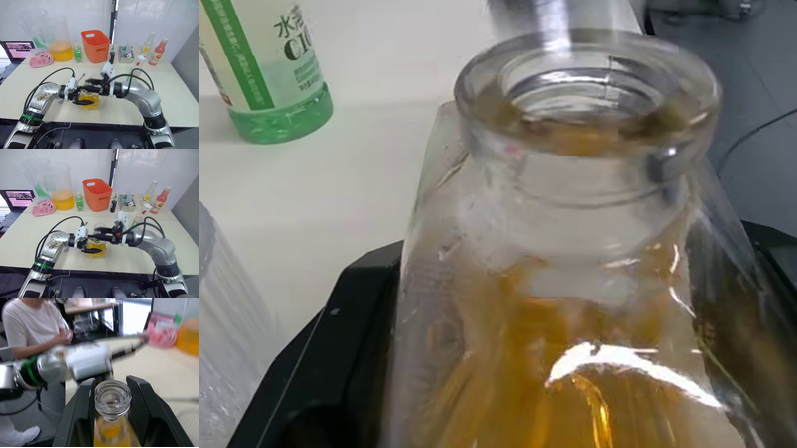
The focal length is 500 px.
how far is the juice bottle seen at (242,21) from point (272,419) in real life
27.1 cm
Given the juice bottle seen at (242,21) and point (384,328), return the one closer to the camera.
point (384,328)
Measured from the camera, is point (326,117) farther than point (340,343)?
yes
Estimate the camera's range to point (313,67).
31.1 cm
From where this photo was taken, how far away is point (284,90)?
29.7 cm
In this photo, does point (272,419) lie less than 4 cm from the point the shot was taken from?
no
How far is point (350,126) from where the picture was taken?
32.1 cm
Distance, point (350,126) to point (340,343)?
27.8 cm
